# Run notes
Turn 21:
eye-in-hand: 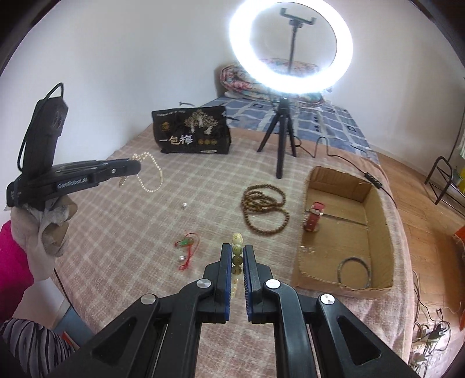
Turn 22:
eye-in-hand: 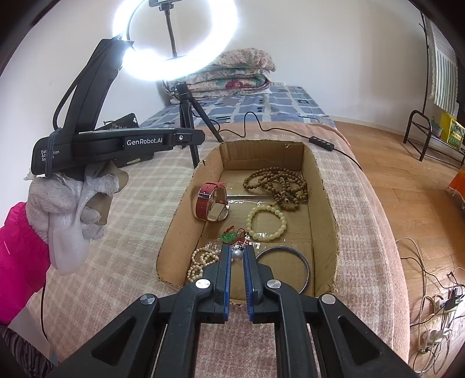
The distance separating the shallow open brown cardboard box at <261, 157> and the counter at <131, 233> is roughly eleven inches.
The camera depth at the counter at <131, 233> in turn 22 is eleven inches.
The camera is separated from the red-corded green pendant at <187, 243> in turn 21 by twelve inches.
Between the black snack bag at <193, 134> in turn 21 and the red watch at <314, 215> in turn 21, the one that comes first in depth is the red watch.
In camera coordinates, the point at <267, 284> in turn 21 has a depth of three inches.
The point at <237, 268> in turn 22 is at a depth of eight inches.
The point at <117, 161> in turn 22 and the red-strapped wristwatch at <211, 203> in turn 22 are sixteen inches apart.
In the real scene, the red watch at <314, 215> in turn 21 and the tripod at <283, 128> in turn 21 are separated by nine inches, point to point.
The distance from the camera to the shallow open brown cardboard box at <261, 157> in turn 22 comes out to thirteen inches.
